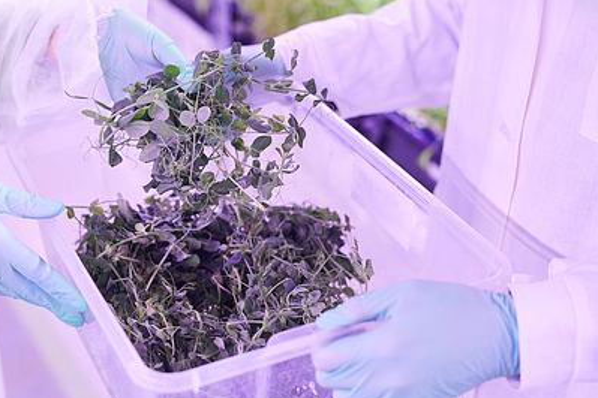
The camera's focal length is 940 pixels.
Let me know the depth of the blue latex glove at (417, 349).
75.3 cm.
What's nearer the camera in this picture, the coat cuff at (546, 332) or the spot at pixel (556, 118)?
The coat cuff at (546, 332).
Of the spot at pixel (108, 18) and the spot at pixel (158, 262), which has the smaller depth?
The spot at pixel (158, 262).
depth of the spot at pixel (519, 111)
97.6 cm.
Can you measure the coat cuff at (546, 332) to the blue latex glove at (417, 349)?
10.4 cm.
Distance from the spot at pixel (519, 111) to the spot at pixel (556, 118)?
4.6 cm.
